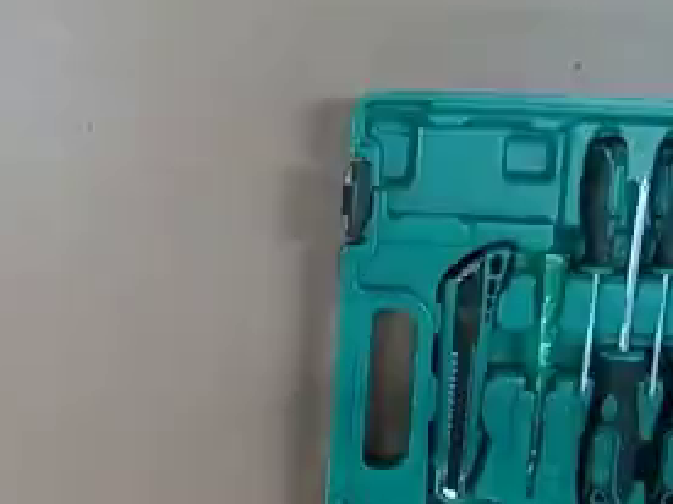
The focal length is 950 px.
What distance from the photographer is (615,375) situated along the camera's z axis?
614 millimetres

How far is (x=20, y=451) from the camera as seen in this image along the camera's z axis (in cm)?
58.6

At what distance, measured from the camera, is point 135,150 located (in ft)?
1.90

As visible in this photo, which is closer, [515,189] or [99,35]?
[99,35]

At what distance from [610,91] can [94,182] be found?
318 millimetres

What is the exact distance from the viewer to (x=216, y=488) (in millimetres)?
609

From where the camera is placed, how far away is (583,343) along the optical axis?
0.61m

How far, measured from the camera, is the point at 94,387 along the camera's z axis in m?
0.59

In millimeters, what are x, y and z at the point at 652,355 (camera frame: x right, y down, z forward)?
(190, 65, 616)

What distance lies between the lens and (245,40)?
22.89 inches

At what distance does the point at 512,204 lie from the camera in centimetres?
60.5

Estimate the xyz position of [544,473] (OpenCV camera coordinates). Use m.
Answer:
(0.129, 0.141, 0.618)

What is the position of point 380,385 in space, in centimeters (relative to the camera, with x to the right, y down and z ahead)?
(2.6, 8.3, 59.9)

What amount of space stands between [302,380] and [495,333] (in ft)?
0.40

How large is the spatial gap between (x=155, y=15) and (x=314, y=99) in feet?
0.35

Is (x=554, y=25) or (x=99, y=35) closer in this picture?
(x=99, y=35)

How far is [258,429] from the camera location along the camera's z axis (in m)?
0.61

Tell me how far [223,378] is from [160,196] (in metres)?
0.12

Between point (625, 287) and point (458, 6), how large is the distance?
0.20m

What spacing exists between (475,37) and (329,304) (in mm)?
183

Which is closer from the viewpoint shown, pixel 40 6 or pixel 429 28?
pixel 40 6
